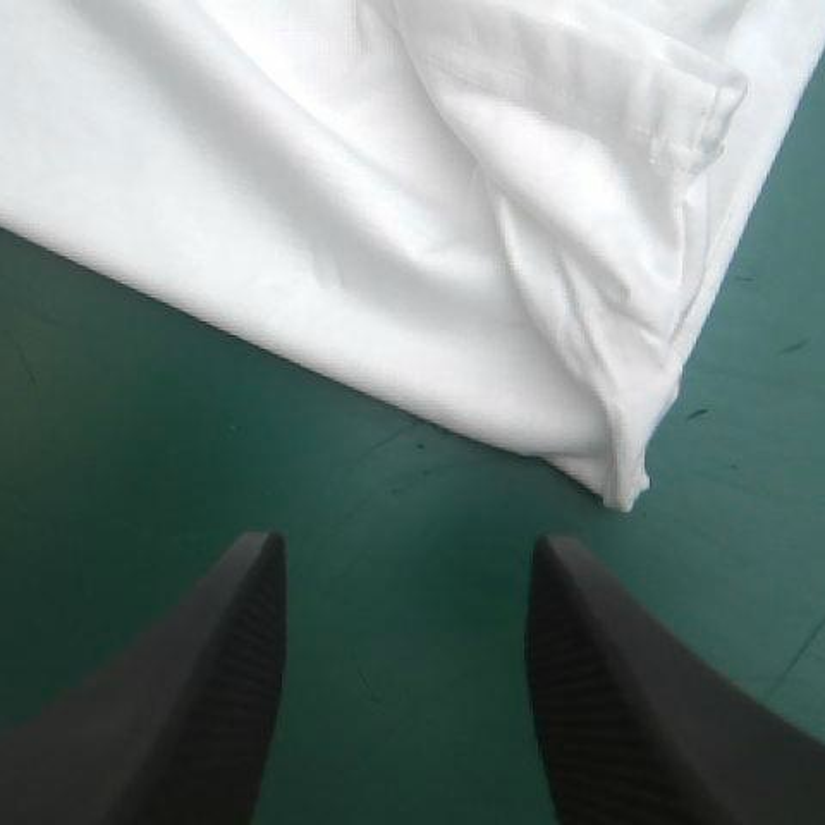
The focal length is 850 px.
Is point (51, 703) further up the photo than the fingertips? no
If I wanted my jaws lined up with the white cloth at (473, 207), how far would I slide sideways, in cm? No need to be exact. right by 2
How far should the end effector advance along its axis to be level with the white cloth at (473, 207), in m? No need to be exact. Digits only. 0.15
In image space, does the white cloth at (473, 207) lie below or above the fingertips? above
